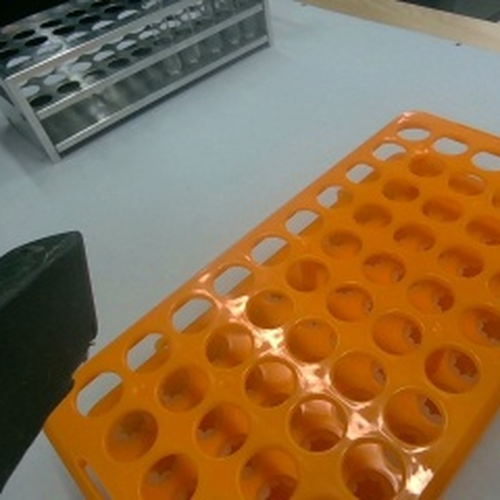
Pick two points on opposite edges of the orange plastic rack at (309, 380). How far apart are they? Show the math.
True size ≈ 12.5 cm
Edges: (264, 224), (456, 468)
Apparent size = √((456 - 264)² + (468 - 224)²) = 310 px
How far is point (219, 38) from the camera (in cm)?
41.8
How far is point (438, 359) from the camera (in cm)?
16.1
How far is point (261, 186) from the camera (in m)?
0.311
